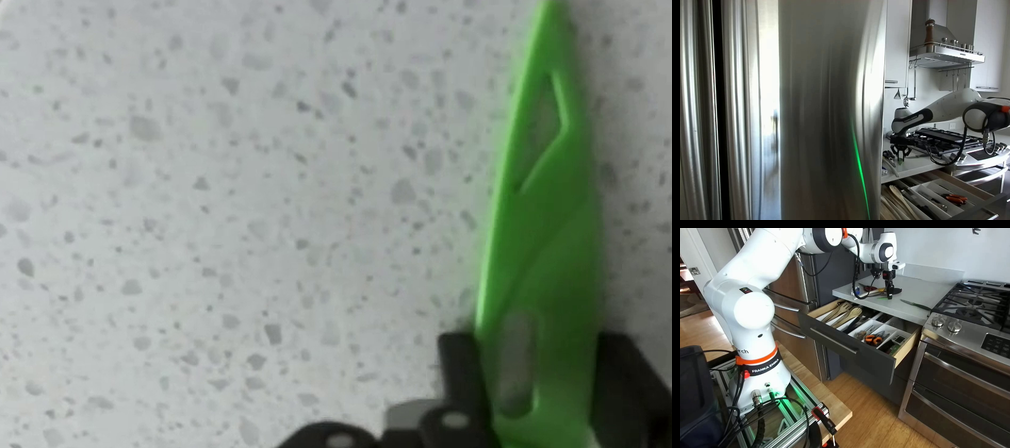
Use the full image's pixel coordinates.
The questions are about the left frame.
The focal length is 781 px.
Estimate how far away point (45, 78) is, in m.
0.14
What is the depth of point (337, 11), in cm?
13.7
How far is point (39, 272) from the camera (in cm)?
16.3
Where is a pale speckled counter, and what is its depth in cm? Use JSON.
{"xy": [180, 243], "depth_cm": 15.9}
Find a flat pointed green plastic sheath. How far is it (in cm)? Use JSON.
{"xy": [554, 220], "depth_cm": 15.1}
